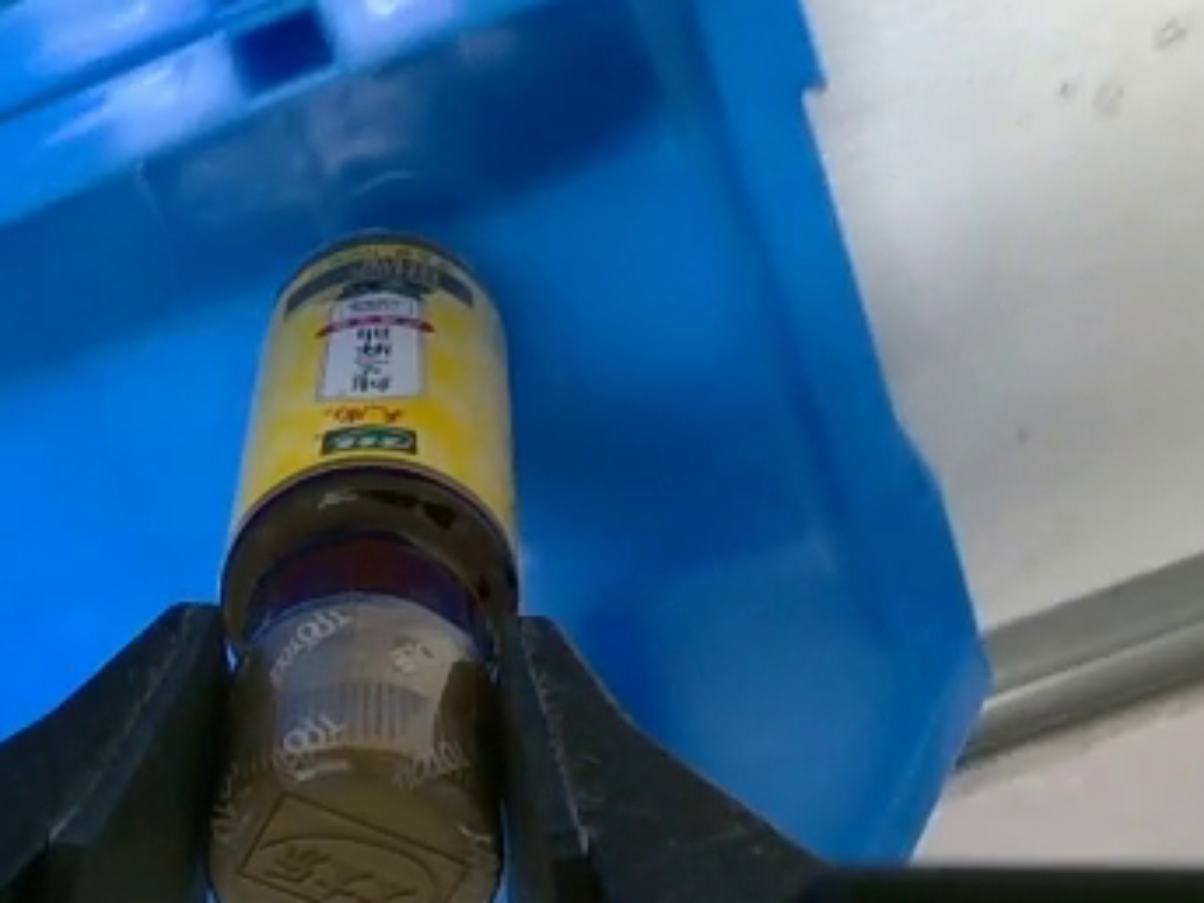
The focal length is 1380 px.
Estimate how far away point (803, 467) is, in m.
0.285
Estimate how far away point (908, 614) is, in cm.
24.0
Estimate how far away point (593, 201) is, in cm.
27.1
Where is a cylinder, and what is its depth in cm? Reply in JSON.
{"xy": [372, 561], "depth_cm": 14.9}
